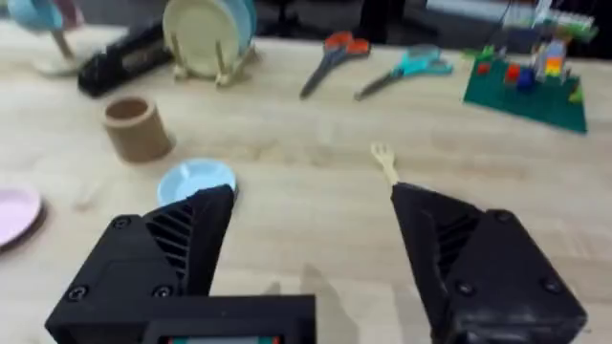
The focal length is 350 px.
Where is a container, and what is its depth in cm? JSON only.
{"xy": [137, 126], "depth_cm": 36.8}
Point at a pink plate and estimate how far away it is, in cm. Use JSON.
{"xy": [14, 215], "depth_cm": 34.1}
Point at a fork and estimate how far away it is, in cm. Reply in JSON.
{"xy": [382, 161], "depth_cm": 41.1}
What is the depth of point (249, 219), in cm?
35.4
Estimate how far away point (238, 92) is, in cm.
50.5
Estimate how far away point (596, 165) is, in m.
0.431
